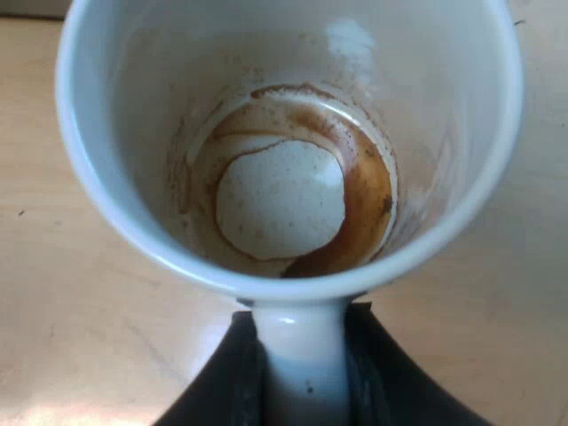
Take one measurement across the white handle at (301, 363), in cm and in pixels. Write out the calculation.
Actual span ≈ 1.4 cm
Opposite edges: (269, 364), (345, 362)
Apparent span = sqrt((345 - 269)^2 + (364 - 362)^2) = 76 px
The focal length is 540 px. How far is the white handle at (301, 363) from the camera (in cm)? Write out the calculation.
Distance = focal length * actual span / apparent span = 540 * 1.4 / 76 = 9.9 cm
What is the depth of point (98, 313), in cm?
34.8
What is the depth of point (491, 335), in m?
0.33
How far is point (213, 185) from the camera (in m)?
0.16
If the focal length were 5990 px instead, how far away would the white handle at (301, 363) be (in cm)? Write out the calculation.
Distance = focal length * actual span / apparent span = 5990 * 1.4 / 76 = 110.3 cm
